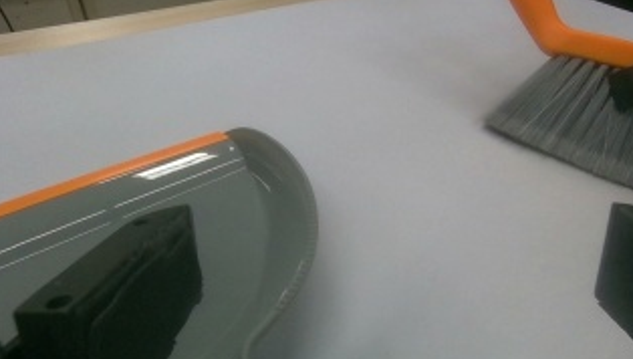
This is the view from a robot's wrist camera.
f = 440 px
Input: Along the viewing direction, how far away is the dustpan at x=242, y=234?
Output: About 8.2 inches.
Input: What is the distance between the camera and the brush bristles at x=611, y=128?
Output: About 9.9 inches.
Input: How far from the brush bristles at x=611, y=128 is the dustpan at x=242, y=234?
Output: About 8.9 inches.
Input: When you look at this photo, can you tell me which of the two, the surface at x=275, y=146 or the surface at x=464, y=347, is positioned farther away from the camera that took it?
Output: The surface at x=275, y=146.
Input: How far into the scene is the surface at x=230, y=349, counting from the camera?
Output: About 6.3 inches.
